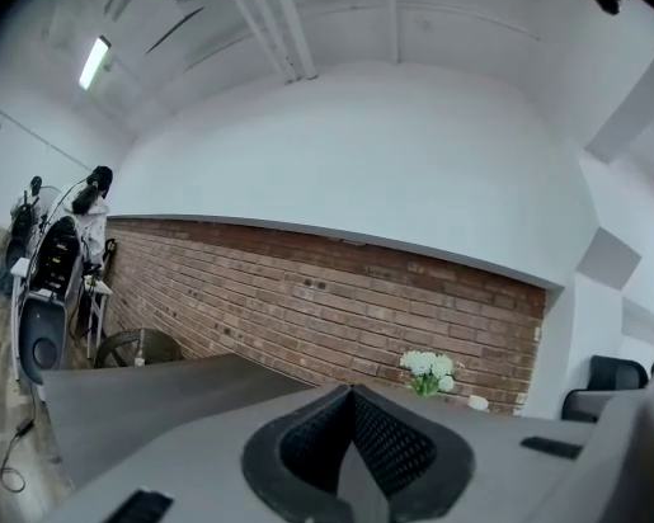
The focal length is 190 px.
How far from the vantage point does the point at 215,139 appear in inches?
51.64

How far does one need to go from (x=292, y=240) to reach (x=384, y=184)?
0.506 metres

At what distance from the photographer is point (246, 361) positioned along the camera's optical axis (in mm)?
806

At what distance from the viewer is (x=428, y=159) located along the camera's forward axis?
2.518 feet

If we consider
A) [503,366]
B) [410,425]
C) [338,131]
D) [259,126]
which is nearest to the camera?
[410,425]

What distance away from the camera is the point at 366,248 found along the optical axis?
85.5 cm

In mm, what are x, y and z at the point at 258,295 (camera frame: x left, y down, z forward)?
(346, 163, 932)

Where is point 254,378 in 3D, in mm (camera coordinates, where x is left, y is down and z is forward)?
(293, 449, 648)

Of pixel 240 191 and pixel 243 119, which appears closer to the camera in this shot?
pixel 240 191

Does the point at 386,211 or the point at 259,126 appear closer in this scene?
the point at 386,211

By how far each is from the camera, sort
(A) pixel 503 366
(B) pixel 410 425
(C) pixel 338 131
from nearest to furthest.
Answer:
(B) pixel 410 425 → (A) pixel 503 366 → (C) pixel 338 131

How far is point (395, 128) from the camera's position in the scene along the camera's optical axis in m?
0.871

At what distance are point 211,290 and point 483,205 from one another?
1.423 m

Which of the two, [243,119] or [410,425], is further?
[243,119]

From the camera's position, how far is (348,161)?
2.853 feet

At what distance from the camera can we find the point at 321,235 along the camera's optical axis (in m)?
0.873

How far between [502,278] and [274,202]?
110.3 cm

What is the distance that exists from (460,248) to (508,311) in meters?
0.383

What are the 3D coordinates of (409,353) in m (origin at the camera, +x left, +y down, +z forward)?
(-0.266, 0.297, 0.539)

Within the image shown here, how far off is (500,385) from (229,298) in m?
1.376

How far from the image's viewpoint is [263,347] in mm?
841

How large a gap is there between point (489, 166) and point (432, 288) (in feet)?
2.140

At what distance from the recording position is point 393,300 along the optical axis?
0.754 m
